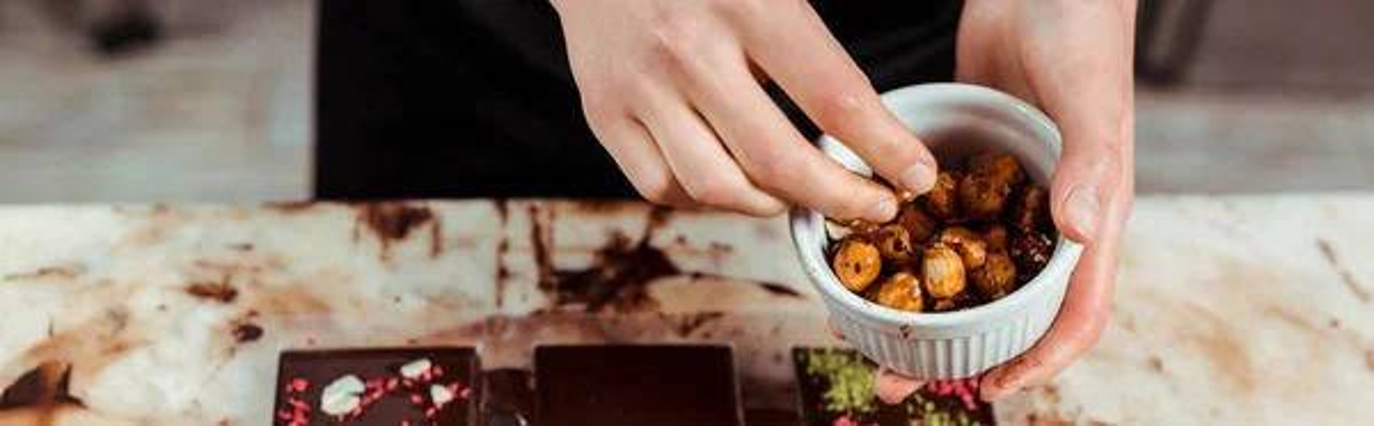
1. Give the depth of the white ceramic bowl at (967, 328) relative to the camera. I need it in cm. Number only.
70.6
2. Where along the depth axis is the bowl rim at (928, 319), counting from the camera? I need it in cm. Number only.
69.8
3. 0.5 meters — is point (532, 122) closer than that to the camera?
No
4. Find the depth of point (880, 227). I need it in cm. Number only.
72.5
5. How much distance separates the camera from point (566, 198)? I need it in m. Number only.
0.919
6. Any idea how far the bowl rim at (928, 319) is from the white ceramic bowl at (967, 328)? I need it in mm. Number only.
16
